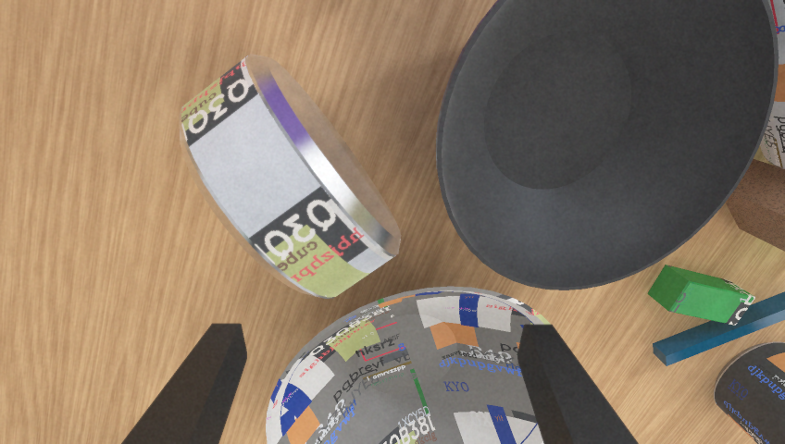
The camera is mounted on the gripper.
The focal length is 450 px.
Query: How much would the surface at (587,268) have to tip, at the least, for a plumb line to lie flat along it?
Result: 23 degrees.
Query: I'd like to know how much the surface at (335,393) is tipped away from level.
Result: 42 degrees.
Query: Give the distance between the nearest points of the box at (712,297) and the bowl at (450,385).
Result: 8.2 cm.
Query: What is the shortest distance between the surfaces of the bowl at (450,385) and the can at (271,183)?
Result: 1.5 cm.
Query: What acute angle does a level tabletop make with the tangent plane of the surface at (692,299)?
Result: 0 degrees.
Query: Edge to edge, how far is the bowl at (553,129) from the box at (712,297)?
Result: 6.3 cm.
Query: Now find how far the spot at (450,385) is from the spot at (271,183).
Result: 19.5 cm.
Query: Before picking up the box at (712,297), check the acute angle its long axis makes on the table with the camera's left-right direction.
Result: 19 degrees.
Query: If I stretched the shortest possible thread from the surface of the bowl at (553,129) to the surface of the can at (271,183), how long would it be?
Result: 2.0 cm.
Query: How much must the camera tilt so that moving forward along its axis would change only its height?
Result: 27 degrees.
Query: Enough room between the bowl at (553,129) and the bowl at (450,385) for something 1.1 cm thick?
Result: No.
